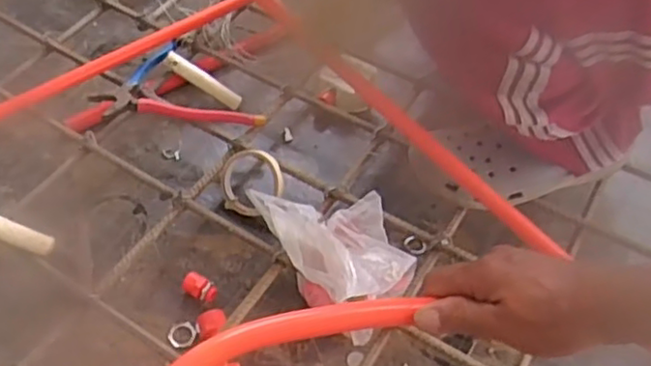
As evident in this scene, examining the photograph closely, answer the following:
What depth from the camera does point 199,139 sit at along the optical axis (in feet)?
3.224

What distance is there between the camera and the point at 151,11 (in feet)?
3.432

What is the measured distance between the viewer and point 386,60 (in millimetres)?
1026

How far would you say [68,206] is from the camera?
87.1 centimetres

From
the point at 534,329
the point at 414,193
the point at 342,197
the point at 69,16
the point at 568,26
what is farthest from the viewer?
the point at 69,16

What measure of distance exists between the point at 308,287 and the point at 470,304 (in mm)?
359

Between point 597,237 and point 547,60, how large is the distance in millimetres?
350

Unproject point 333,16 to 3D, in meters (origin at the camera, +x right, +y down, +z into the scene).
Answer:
(0.010, -0.267, 1.051)

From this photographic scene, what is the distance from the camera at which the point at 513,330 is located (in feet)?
1.449

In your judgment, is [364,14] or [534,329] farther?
[364,14]

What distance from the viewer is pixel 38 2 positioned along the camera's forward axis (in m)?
1.135

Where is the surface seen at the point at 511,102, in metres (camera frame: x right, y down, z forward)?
(0.184, -0.081, 0.680)

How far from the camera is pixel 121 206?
889mm

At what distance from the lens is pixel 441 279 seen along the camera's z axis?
479mm

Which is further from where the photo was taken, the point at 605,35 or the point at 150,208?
the point at 150,208

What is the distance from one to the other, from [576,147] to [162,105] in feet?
1.772

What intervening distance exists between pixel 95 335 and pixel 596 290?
558 millimetres

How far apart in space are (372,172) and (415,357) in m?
0.287

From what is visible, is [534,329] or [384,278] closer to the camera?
[534,329]

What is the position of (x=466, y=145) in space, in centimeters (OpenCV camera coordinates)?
(18.0, -4.9, 86.8)

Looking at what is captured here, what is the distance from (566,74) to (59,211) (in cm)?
64.7

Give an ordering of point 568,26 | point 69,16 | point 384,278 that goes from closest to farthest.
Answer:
point 568,26 → point 384,278 → point 69,16

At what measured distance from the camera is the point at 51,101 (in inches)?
39.23
